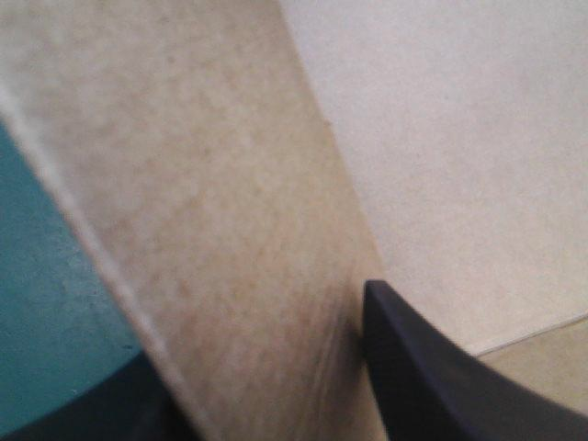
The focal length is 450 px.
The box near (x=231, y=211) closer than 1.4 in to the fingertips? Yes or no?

no

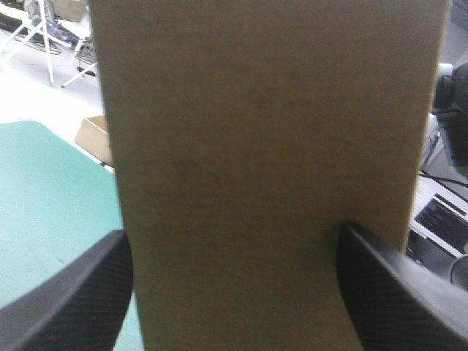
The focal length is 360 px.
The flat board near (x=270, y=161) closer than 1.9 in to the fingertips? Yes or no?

yes

